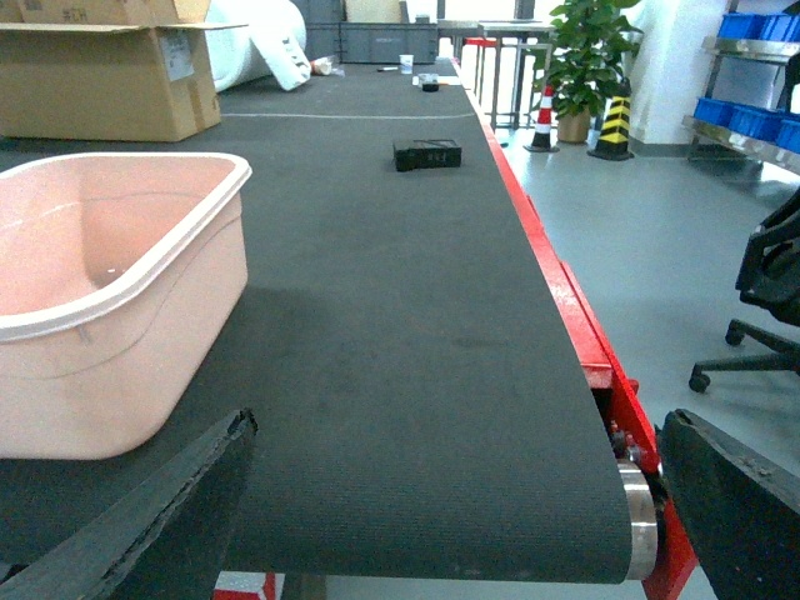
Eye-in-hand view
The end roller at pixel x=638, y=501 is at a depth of 352 millimetres.
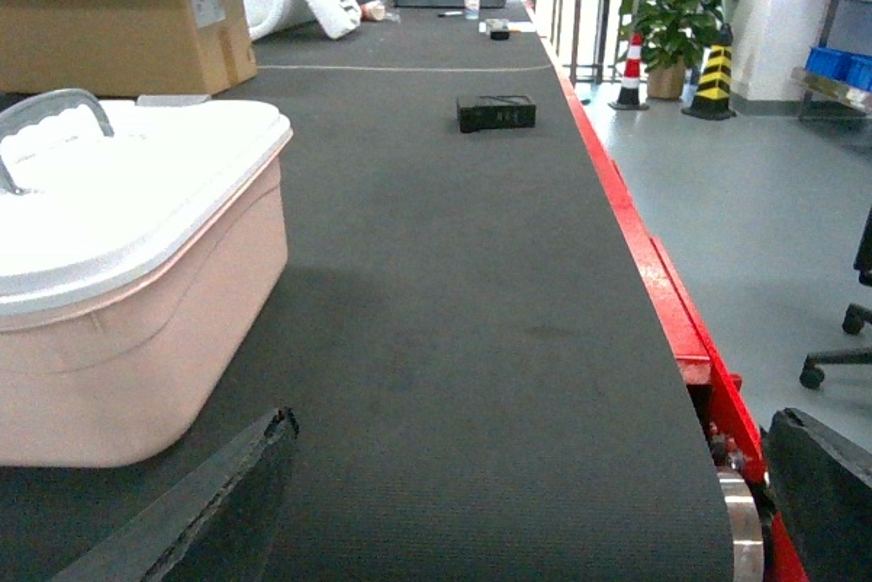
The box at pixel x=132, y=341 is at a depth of 312 millimetres.
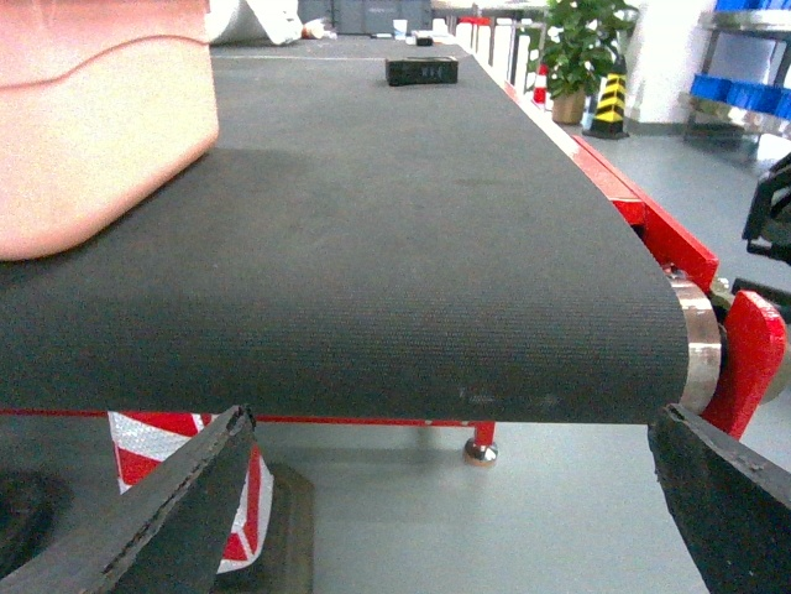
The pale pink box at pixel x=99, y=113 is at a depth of 292 millimetres.
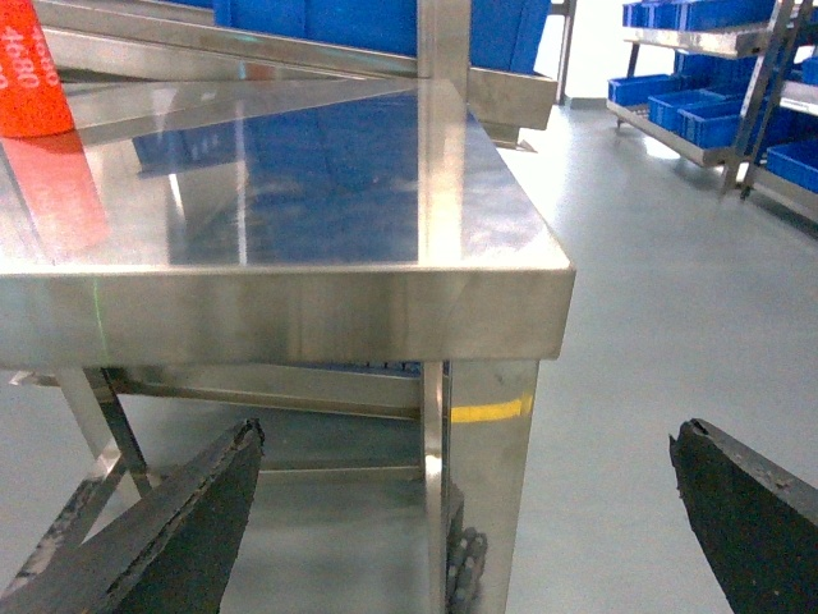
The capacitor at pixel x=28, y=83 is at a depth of 351 millimetres.
